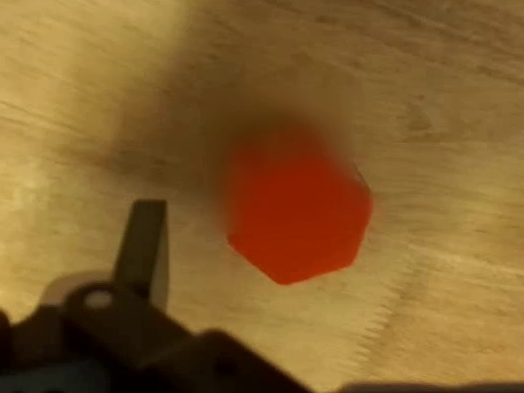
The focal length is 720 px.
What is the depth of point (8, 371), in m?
0.106
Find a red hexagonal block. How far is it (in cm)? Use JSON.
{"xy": [299, 196], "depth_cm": 18.6}
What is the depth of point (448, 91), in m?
0.206
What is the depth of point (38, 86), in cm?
19.6
